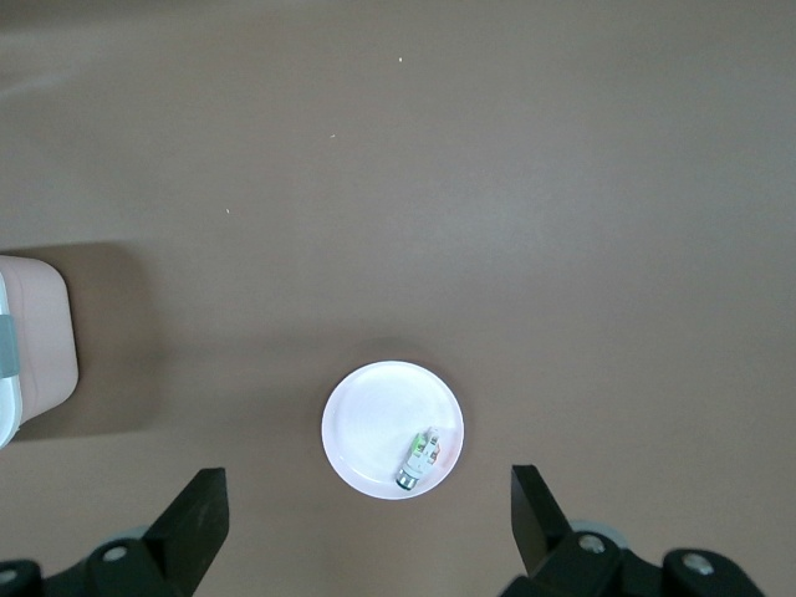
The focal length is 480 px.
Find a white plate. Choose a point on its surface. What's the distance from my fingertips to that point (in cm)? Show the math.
Where the fingertips would meet: at (369, 475), depth ≈ 16.4 cm
White plate: at (388, 401), depth ≈ 63.3 cm
Forward = object depth - fingertip depth = 63.3 - 16.4 = 46.9 cm
Right of the fingertips ≈ -0.5 cm
Down from the fingertips ≈ 7.3 cm
Total distance = √(forward² + right² + down²) = √(46.9² + (-0.5)² + 7.3²) = 47.5 cm
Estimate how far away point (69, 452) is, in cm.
65.2
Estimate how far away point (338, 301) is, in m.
0.63
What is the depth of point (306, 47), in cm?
60.5
